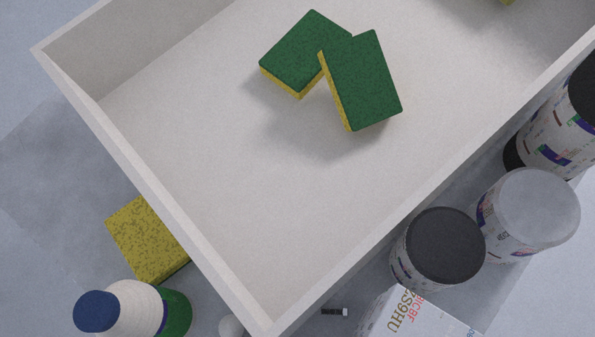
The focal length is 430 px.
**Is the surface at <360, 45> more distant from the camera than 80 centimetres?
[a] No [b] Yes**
a

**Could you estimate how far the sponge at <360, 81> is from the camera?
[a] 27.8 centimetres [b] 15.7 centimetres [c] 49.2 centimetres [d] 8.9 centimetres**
c

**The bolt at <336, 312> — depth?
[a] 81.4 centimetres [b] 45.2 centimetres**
b

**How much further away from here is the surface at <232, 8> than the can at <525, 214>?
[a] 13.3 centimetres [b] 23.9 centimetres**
b

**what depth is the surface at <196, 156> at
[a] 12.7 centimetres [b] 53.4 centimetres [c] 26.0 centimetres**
b

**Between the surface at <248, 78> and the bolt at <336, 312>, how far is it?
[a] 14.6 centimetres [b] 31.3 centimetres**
b

